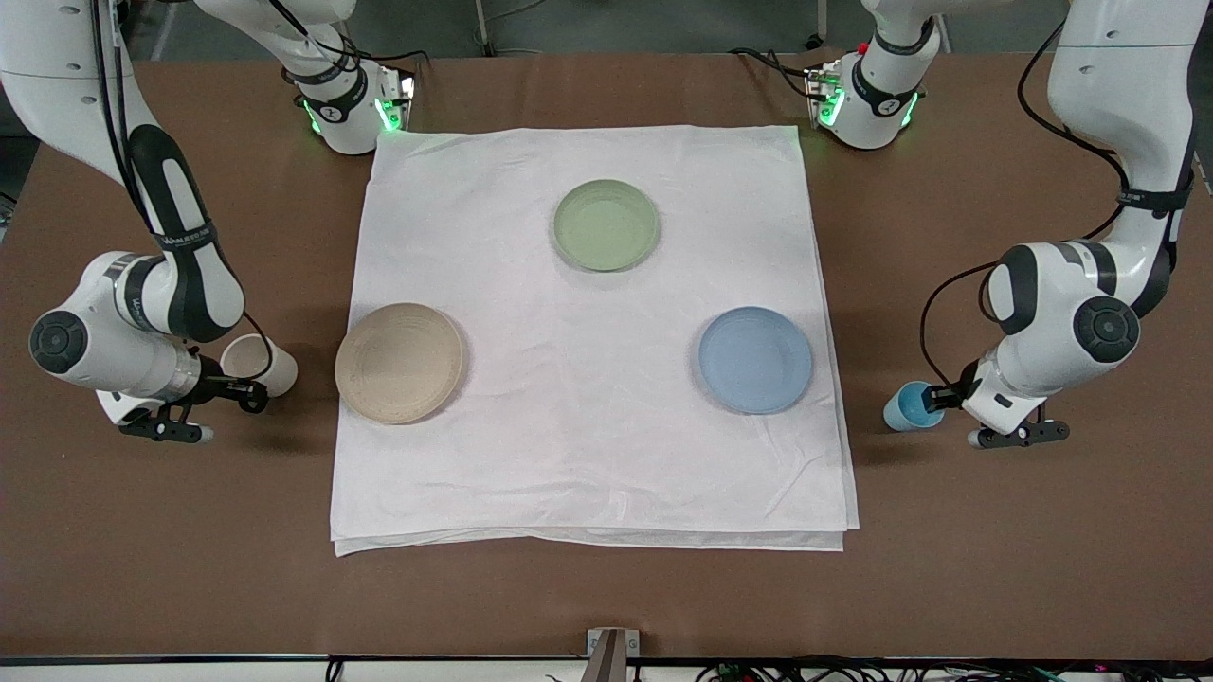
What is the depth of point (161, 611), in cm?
99.1
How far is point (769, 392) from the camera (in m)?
1.088
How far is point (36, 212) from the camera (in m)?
1.256
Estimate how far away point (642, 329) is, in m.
1.140
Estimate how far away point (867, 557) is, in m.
0.999
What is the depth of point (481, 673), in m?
0.959
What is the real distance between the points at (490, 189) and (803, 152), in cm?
63.8
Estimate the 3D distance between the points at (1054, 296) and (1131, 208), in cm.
14.1
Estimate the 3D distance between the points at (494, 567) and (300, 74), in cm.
91.1
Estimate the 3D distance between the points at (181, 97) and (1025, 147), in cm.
178.7
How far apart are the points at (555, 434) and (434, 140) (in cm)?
66.6
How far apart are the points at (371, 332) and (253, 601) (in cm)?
47.3
